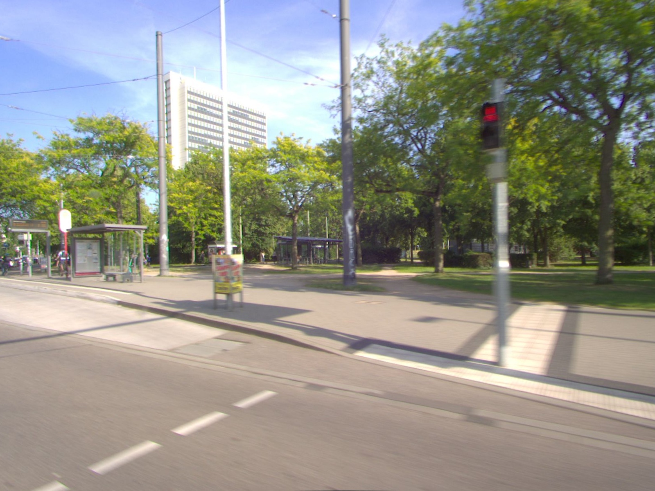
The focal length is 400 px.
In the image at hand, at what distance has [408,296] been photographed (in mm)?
12077

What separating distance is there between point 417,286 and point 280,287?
5.42m

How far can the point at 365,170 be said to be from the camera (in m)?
21.7

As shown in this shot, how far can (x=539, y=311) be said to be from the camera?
8.61m

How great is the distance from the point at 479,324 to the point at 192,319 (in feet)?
19.5

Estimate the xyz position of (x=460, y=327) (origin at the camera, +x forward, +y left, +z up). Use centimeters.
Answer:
(724, -244, -144)

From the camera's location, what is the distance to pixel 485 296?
11534mm

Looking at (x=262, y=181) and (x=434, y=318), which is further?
(x=262, y=181)

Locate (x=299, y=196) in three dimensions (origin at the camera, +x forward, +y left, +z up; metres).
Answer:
(30.02, 2.04, 3.51)

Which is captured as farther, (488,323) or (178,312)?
(178,312)

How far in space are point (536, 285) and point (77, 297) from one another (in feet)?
54.1

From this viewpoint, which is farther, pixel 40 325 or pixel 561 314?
pixel 40 325

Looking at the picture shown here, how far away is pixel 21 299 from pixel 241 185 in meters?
18.5

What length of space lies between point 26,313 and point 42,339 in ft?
13.8

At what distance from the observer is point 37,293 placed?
1541cm

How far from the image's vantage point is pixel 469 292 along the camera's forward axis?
1260 centimetres

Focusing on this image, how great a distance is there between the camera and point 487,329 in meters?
7.08

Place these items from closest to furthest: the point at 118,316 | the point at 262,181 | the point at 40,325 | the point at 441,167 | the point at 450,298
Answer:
1. the point at 40,325
2. the point at 118,316
3. the point at 450,298
4. the point at 441,167
5. the point at 262,181

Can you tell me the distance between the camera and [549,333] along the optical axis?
21.6 ft

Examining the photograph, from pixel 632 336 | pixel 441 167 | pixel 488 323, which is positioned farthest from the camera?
pixel 441 167

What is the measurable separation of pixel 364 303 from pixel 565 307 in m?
4.73

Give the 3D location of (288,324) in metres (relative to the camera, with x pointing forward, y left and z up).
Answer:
(7.66, 0.74, -1.45)

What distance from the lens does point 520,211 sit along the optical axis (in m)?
33.8
